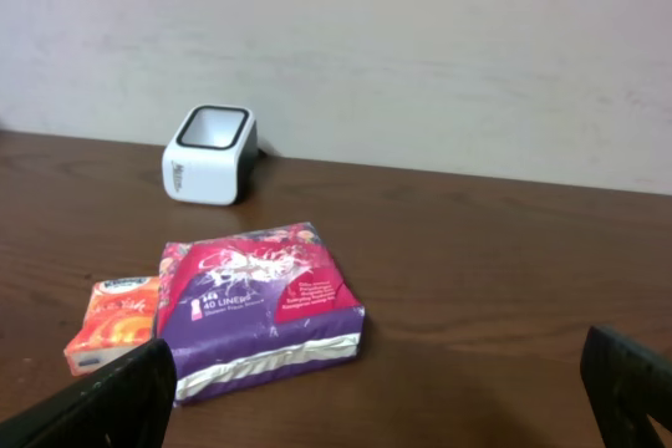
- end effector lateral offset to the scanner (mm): 186 to the left
